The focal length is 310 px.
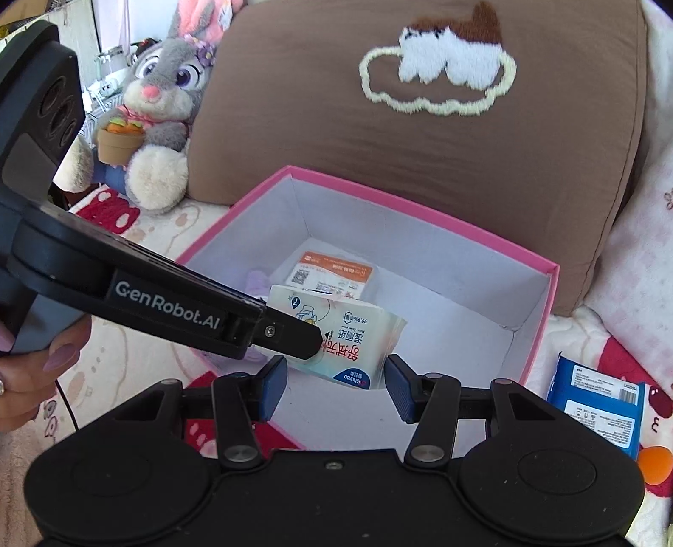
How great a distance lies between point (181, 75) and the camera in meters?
0.45

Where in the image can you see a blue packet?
(600,404)

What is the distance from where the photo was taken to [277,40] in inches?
13.26

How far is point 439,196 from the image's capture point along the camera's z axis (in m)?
0.28

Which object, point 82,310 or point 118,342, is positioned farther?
point 118,342

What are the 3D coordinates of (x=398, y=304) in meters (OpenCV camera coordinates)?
(0.065, 0.032, 0.327)

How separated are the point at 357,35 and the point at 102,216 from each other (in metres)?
0.59

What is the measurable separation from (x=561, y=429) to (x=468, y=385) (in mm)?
226

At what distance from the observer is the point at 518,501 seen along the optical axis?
37mm

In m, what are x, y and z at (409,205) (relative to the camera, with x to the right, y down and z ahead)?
(0.063, -0.059, 0.263)

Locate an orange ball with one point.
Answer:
[655, 464]

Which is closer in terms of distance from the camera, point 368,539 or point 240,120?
point 368,539

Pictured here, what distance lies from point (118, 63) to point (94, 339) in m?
1.30

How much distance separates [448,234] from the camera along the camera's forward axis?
0.26 meters

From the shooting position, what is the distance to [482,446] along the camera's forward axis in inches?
2.15

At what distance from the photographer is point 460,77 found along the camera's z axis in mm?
214

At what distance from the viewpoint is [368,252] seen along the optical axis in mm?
356

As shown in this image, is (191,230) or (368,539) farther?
(191,230)

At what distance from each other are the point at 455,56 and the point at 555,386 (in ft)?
1.01
